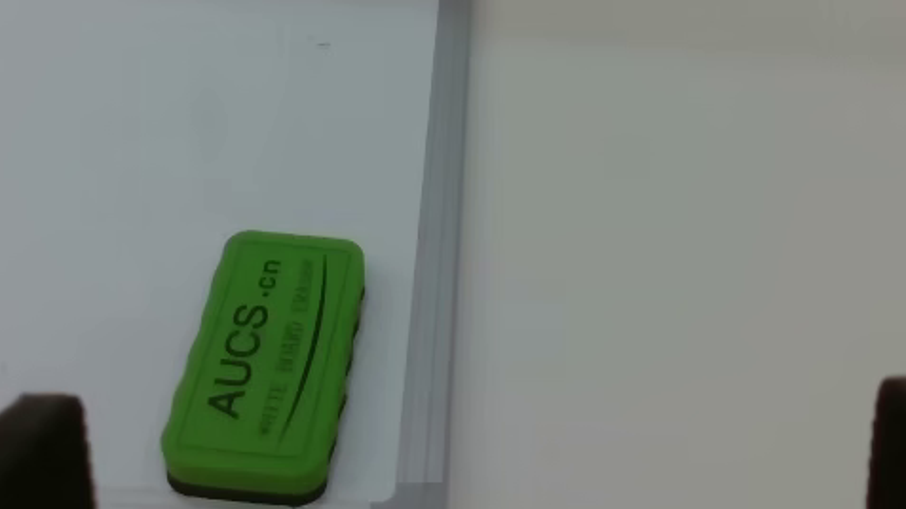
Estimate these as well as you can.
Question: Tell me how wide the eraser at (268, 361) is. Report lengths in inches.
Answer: 2.3 in.

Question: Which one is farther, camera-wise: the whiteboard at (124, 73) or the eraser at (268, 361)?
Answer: The whiteboard.

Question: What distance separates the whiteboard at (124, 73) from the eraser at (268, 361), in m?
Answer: 0.192 m.

